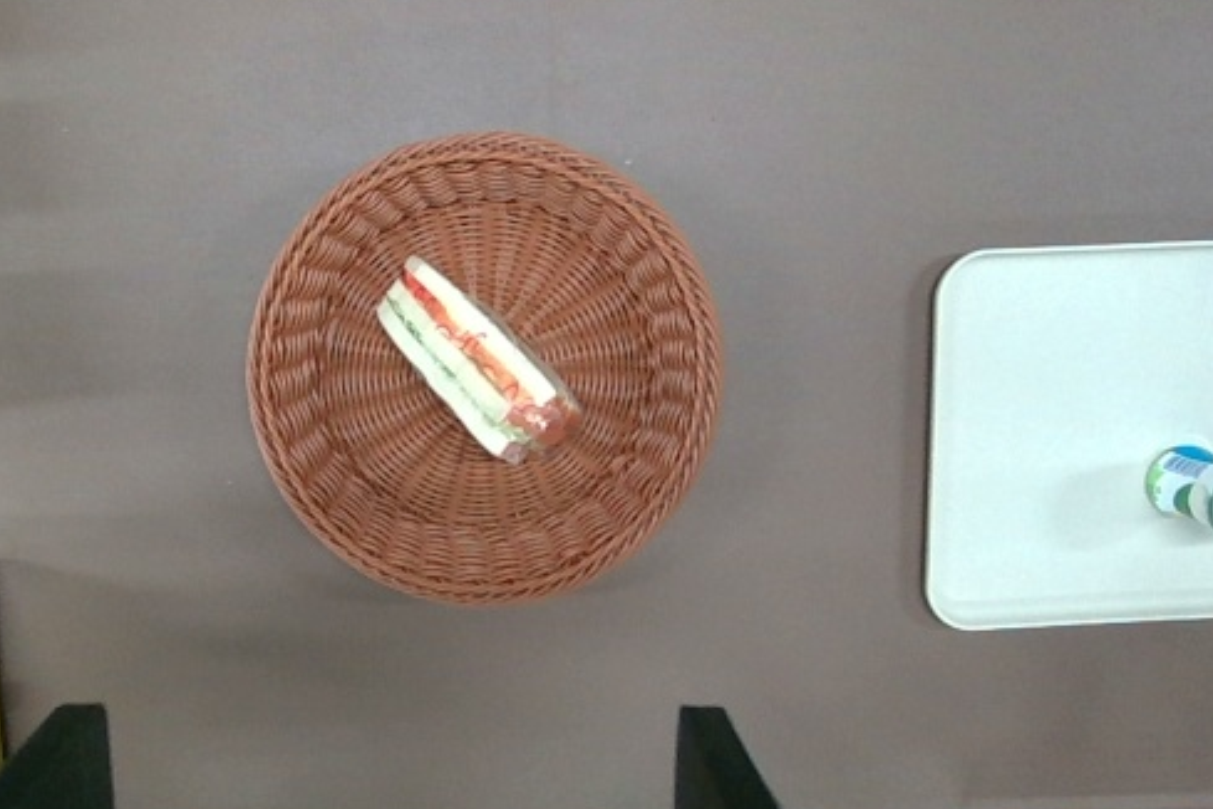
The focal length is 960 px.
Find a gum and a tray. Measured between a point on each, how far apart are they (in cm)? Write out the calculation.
Gum: at (1211, 492), depth ≈ 59.9 cm
Tray: at (1062, 400), depth ≈ 64.7 cm
Offset across the image ≈ 8.6 cm
Depth offset = 64.7 - 59.9 = 4.8 cm
Distance = sqrt(offset across the image^2 + depth offset^2) = sqrt(8.6^2 + 4.8^2) = 9.8 cm
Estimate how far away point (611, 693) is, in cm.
66.9
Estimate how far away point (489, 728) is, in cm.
66.9
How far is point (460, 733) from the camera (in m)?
0.669
